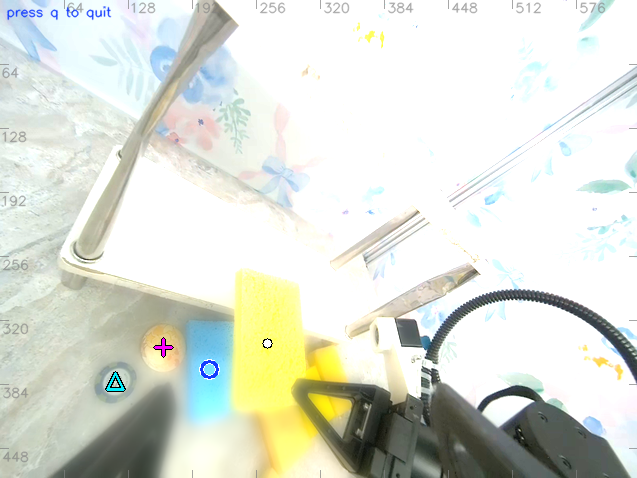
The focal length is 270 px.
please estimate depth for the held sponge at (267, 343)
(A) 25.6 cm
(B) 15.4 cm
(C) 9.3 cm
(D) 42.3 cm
A
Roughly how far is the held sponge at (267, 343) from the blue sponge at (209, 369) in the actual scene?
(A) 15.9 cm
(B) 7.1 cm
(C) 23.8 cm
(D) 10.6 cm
A
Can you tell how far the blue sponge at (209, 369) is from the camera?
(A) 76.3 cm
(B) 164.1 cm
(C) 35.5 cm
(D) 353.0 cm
C
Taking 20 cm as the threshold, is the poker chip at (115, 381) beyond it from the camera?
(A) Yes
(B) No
A
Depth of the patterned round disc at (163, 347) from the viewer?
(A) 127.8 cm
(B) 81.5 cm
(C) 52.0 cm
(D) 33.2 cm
D
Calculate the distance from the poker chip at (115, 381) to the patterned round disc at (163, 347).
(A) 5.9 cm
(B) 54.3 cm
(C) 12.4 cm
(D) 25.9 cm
A
